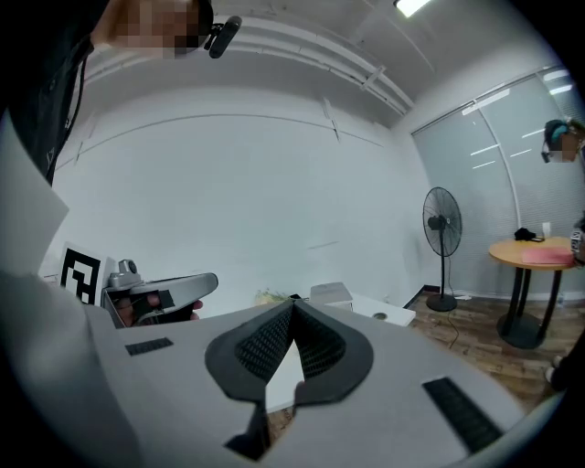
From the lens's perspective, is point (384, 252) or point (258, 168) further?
point (384, 252)

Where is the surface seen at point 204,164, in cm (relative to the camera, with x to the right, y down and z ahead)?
(-57.7, -44.5, 74.3)

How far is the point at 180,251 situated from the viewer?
0.656 m

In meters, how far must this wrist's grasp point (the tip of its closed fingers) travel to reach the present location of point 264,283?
0.770

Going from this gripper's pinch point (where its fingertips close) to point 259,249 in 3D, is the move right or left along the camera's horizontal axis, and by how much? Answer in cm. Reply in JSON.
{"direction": "left", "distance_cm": 20.5}

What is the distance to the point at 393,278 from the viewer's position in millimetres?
1278

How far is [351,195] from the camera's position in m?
1.151

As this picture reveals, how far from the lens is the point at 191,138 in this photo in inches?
28.15

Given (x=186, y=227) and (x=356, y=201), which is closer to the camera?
(x=186, y=227)

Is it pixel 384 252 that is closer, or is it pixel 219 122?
pixel 219 122

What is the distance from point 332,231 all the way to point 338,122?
1.255 metres

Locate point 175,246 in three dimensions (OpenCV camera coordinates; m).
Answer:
(-0.683, 0.077, 0.647)

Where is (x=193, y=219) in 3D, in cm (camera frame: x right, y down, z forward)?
(-58.6, -7.7, 69.9)

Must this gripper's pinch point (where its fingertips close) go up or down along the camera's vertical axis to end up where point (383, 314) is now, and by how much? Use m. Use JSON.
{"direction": "down", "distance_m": 0.309}

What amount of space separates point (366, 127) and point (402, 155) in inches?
30.42

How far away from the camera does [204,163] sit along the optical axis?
0.744 m

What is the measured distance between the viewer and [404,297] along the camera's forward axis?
134.8cm

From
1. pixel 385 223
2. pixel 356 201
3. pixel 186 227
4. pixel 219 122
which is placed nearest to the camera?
pixel 186 227

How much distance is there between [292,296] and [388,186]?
5.205ft

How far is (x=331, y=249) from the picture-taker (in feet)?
3.316

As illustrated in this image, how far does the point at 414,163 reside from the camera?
4.969 feet

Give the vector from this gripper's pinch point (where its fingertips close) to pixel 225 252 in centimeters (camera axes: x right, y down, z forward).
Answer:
(-39.2, 6.2, 64.2)

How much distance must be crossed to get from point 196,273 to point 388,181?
81.07 inches

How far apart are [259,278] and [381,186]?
1.532 m

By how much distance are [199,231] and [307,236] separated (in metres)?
0.685

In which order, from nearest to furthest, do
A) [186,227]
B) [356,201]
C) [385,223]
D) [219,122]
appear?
[186,227], [219,122], [356,201], [385,223]

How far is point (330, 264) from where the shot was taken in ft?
3.261
